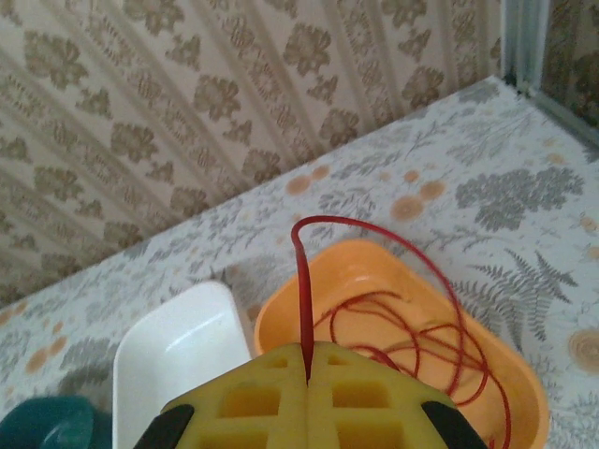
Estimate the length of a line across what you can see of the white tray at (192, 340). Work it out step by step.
Real size ≈ 16.6 cm
Opposite edges: (113, 401), (237, 308)
Size in pixels = sqrt((237 - 113)^2 + (401 - 308)^2) = 155 px
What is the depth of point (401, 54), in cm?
51.9
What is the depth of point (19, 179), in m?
0.535
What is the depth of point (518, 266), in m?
0.373
